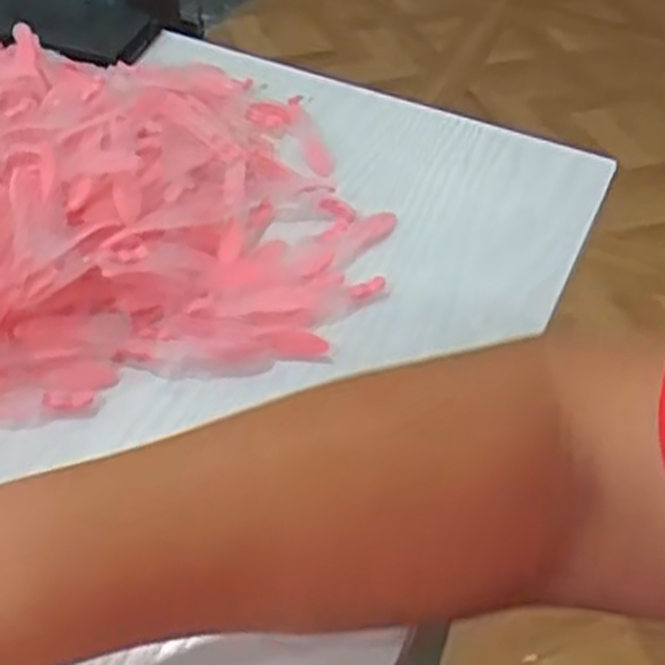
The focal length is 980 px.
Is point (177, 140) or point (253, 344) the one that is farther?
point (177, 140)

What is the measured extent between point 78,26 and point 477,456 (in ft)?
1.855

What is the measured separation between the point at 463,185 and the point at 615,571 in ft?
1.116

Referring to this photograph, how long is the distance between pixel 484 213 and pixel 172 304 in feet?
0.695

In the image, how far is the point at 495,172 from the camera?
63.9cm

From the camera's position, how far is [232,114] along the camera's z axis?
0.636 metres

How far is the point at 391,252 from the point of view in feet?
1.828

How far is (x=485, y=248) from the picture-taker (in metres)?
0.573

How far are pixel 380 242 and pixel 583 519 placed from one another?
10.55 inches

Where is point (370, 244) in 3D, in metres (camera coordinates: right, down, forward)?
(0.021, -0.051, 0.558)

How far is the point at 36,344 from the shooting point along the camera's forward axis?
465 mm

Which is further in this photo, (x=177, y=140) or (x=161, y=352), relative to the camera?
(x=177, y=140)

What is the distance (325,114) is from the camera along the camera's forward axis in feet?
2.176

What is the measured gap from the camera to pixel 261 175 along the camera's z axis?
580 millimetres

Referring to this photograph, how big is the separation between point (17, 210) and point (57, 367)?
8.2 centimetres

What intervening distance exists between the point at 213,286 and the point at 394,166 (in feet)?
0.596

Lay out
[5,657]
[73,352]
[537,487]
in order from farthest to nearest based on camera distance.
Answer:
[73,352]
[537,487]
[5,657]

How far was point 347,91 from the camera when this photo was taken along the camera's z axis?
27.33 inches

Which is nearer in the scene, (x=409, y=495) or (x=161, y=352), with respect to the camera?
(x=409, y=495)

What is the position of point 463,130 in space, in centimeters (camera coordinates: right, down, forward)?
(8.9, -13.9, 66.7)

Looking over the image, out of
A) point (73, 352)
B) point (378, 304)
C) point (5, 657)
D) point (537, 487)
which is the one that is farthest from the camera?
point (378, 304)

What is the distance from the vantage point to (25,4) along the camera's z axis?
0.733 m

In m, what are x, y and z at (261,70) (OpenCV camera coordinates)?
(-0.052, -0.194, 0.705)
